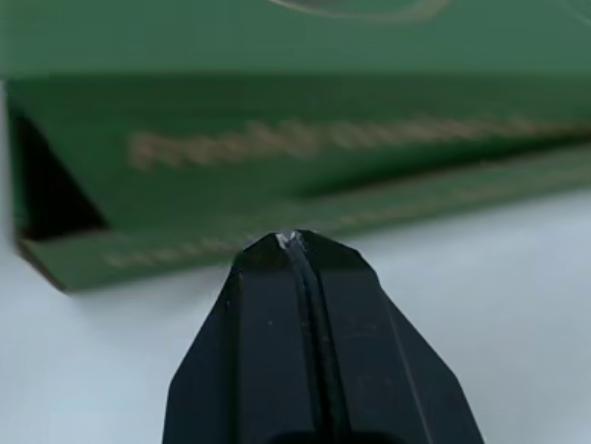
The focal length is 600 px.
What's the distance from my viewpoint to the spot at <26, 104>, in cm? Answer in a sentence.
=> The spot at <26, 104> appears at a camera distance of 9.3 centimetres.
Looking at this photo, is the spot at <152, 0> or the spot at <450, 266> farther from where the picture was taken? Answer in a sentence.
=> Comparing the spot at <152, 0> with the spot at <450, 266>, the object at greater depth is the spot at <450, 266>.
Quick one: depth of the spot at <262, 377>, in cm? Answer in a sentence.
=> Along the camera's viewing axis, the spot at <262, 377> is 6.3 centimetres out.
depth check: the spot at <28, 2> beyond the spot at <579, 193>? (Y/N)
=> N
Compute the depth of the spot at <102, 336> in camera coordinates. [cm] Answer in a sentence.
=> By my estimate, the spot at <102, 336> is 16.9 centimetres from the camera.
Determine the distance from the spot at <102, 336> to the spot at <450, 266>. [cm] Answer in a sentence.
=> The spot at <102, 336> and the spot at <450, 266> are 10.3 centimetres apart.
